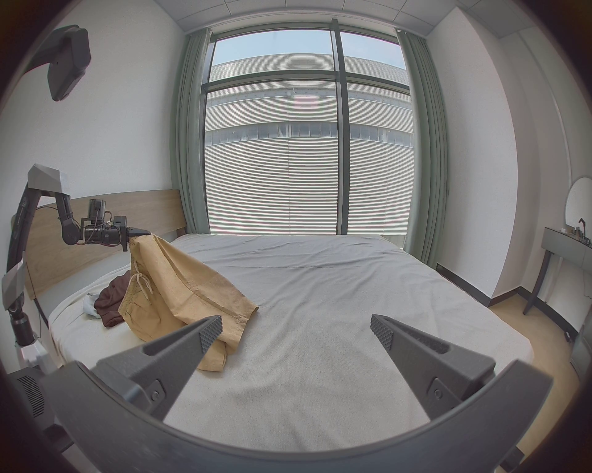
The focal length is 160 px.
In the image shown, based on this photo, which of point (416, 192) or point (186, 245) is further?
point (416, 192)

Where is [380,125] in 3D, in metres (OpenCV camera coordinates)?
(0.834, -1.094, 1.261)

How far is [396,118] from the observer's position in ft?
4.019

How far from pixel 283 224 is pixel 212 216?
772 mm

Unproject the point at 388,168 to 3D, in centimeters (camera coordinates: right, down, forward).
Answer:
(91.4, -66.8, 135.7)

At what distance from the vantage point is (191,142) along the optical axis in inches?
48.40

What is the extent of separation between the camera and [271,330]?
1.399 feet

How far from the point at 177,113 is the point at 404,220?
2.590m

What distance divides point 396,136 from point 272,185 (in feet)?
4.469

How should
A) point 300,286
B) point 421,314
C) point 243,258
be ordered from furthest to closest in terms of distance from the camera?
point 243,258
point 300,286
point 421,314

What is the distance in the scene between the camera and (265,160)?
4.810ft

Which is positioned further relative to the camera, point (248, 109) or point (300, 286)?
point (248, 109)

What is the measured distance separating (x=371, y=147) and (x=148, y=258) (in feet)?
5.757

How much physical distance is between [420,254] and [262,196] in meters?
1.747

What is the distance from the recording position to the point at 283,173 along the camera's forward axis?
1502mm

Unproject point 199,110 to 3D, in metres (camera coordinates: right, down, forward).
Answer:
(-1.016, -1.348, 1.255)

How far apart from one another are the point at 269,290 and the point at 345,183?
46.67 inches

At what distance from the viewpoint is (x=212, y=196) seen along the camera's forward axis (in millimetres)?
1555

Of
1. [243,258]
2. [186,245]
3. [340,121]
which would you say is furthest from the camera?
[340,121]

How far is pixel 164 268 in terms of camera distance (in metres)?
0.379

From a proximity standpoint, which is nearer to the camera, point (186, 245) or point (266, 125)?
point (186, 245)

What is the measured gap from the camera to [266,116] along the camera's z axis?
4.439ft

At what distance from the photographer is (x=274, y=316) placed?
48.3cm
